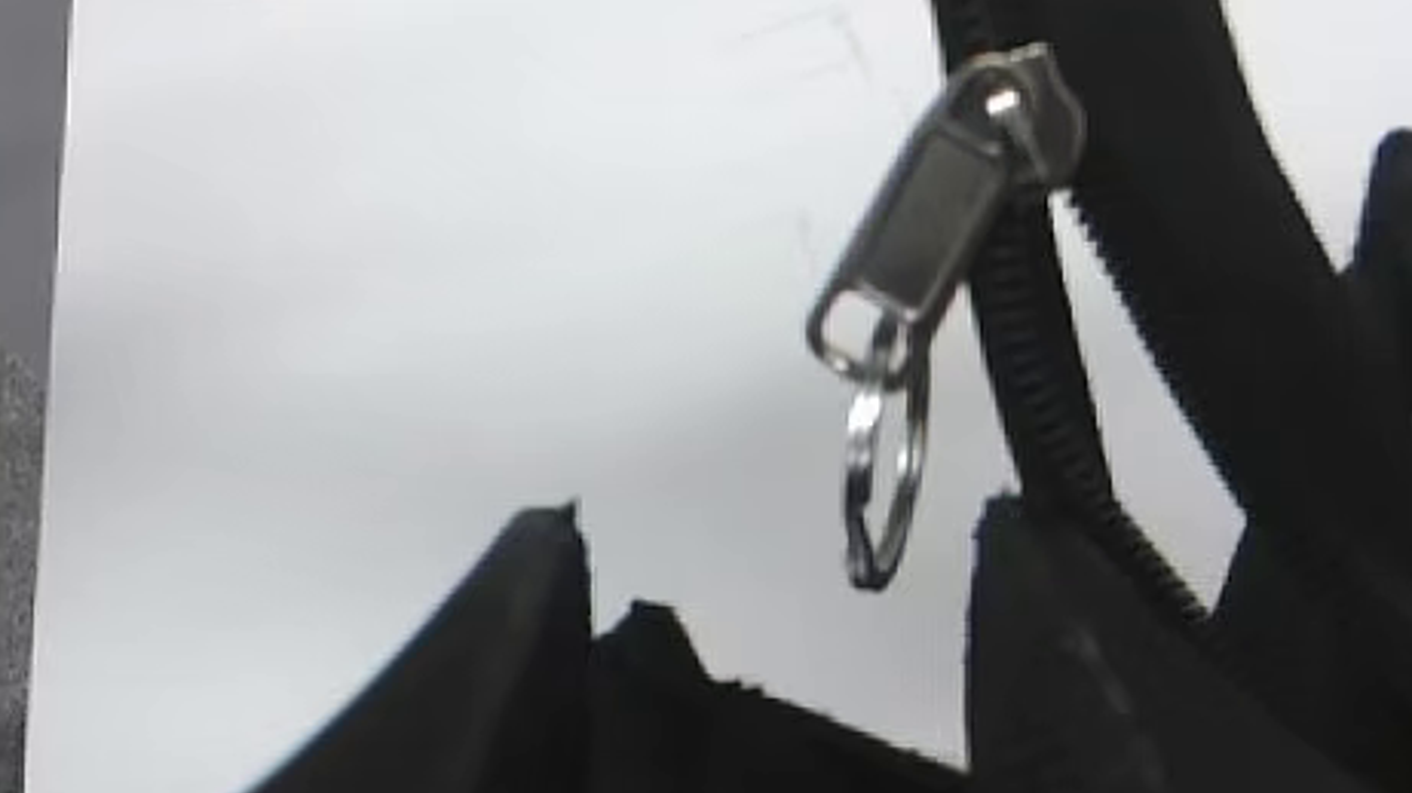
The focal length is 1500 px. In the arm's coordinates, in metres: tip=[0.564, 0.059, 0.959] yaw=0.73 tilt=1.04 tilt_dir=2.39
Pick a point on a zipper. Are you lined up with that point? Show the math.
Zipper: at (1036, 249)
Going straight down, the gripper lands at: (815, 728)
Offset right in the image ≈ 0.023 m
Offset up in the image ≈ 0.023 m
Image right, in the arm's axes = (cos(yaw), sin(yaw)) = (cos(0.73), sin(0.73)) = (0.745, 0.667)
Image up, in the arm's axes = (-sin(yaw), cos(yaw)) = (-0.667, 0.745)
Move = offset right × image right + offset up × image up = 0.023 × (0.745, 0.667) + 0.023 × (-0.667, 0.745) = (0.002, 0.032) m
Goal = tip + move = (0.564, 0.059) + (0.002, 0.032) = (0.566, 0.091) m
Length of the move = √(0.002² + 0.032²) = 0.032 m
Lined up (within 0.02 m)? 0.032 ≥ 0.02, so no
